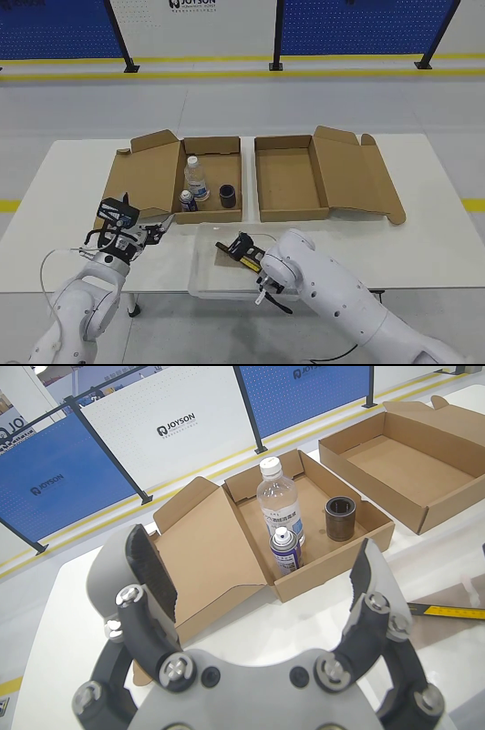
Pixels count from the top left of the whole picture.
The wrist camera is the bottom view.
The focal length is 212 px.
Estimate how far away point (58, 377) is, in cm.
234.7
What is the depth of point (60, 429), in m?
1.850
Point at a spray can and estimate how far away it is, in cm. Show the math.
Location: (285, 552)
Opposite edges: (273, 554), (300, 544)
Size in pixels = sqrt((300 - 273)**2 + (554 - 544)**2) = 29 px
Actual size ~ 4.3 cm
Depth = focal length * actual size / size in pixels = 212 * 4.3 / 29 = 31.4 cm
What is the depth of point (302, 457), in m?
0.538
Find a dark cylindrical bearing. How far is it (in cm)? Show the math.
Location: (339, 517)
Opposite edges: (340, 496), (340, 541)
Size in pixels = 541 - 496 = 45 px
Actual size ~ 8.2 cm
Depth = focal length * actual size / size in pixels = 212 * 8.2 / 45 = 38.6 cm
